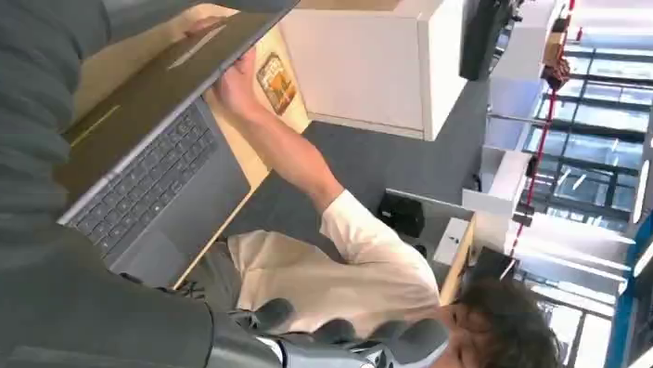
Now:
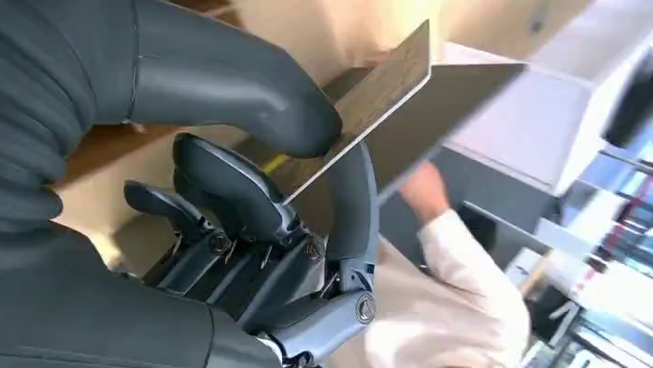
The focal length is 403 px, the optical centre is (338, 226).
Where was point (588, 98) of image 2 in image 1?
[425, 28]
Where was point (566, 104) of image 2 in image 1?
[407, 41]
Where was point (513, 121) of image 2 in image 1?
[368, 73]
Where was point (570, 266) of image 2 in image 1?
[498, 225]
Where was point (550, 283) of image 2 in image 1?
[483, 245]
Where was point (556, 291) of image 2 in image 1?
[492, 251]
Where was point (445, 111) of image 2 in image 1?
[229, 36]
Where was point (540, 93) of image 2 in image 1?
[381, 36]
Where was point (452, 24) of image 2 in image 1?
out of view
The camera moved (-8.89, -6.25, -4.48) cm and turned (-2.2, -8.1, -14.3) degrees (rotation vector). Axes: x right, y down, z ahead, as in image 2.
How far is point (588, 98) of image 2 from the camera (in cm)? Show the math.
In image 1: (425, 28)
Lens distortion: small
Without the rotation = (425, 28) rotated by (2.2, 8.1, 14.3) degrees = (541, 35)
Disparity in y = 35 - 98 = -63 px
Pixels from centre = 35 - 226 = -191 px
Depth = (focal length * move down - pixels from centre * move ahead) / disparity = (403 * (-6.25) - (-191) * (-4.48)) / (-63) = (-2518.75 - 855.68) / (-63) = -3374.43 / (-63) = 53.6 cm
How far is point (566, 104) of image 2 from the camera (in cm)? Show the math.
In image 1: (407, 41)
Lens distortion: small
Without the rotation = (407, 41) rotated by (2.2, 8.1, 14.3) degrees = (518, 45)
Disparity in y = 45 - 104 = -59 px
Pixels from centre = 45 - 226 = -181 px
Depth = (focal length * move down - pixels from centre * move ahead) / disparity = (403 * (-6.25) - (-181) * (-4.48)) / (-59) = (-2518.75 - 810.88) / (-59) = -3329.63 / (-59) = 56.4 cm
